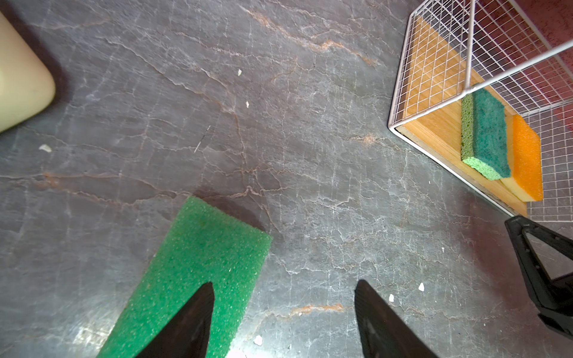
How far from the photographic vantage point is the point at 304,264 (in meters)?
0.18

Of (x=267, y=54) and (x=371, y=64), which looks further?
(x=371, y=64)

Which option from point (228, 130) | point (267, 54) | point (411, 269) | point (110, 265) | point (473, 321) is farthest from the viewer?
point (473, 321)

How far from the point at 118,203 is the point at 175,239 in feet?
0.16

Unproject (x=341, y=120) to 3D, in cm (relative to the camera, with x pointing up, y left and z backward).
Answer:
(5.9, -6.4, -22.5)

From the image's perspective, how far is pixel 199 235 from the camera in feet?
0.44

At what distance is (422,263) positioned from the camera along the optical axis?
238 mm

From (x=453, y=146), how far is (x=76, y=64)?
0.40 meters

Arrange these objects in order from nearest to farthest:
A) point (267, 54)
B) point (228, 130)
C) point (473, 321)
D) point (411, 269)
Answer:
1. point (228, 130)
2. point (267, 54)
3. point (411, 269)
4. point (473, 321)

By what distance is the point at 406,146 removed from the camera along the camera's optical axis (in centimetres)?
26.0

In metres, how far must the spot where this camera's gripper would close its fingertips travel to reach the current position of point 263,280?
0.08

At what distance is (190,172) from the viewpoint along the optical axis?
15.7cm

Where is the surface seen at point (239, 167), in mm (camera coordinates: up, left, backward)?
(8, 38, -173)

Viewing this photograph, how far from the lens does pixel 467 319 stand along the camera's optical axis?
0.25 metres

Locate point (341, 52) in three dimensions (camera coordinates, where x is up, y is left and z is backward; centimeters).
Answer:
(14.0, -6.8, -24.2)

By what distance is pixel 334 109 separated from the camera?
224mm

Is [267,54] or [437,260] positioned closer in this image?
[267,54]

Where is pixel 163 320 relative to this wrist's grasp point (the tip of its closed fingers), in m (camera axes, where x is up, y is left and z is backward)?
(-0.028, 0.071, -0.025)

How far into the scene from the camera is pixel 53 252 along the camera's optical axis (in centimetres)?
12.1

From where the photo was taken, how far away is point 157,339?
6.3 cm

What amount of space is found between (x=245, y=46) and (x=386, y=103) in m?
0.18

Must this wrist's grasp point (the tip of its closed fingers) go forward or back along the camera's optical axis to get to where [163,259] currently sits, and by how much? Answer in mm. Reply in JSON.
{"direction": "forward", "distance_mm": 30}

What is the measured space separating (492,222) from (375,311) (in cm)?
37.5

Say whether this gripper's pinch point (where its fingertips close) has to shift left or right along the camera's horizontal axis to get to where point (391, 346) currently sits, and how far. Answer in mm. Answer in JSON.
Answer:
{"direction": "right", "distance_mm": 35}

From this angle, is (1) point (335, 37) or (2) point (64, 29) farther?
(1) point (335, 37)

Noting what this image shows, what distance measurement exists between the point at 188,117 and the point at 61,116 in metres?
0.08

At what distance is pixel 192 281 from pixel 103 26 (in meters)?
0.19
